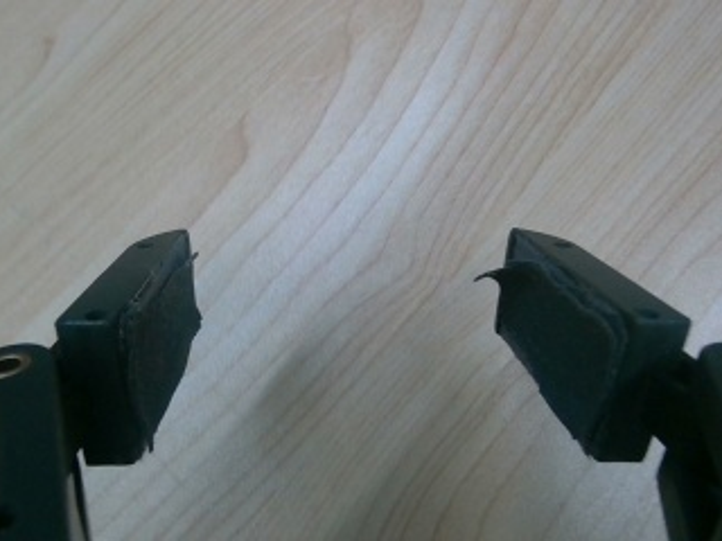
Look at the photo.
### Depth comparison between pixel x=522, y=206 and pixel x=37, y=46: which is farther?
Pixel x=37, y=46

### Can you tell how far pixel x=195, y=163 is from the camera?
0.161 m

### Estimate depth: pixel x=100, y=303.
0.073 m

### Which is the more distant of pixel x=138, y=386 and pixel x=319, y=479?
Pixel x=319, y=479

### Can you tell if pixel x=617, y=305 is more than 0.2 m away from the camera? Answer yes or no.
No

